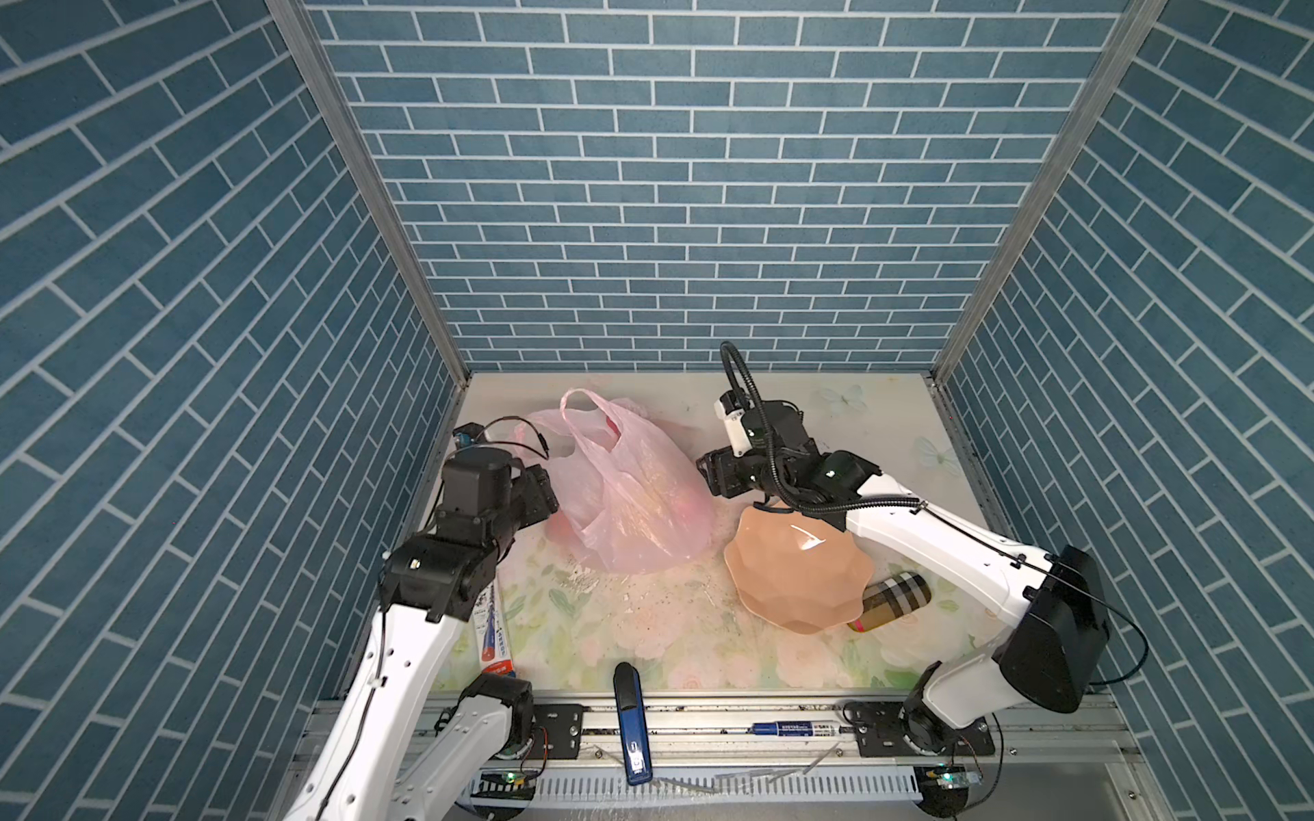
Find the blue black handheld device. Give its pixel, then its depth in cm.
(627, 689), 77.4 cm
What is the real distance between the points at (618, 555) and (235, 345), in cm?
58.3
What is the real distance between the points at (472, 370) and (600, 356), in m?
0.326
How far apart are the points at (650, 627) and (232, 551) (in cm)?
58.6
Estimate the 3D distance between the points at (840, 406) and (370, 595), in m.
1.037
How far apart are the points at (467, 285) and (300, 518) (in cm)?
55.9
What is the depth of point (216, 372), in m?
0.604
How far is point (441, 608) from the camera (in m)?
0.441
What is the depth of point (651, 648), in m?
0.835
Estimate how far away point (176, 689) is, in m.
0.563
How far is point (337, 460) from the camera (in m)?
0.819
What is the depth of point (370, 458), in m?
0.915
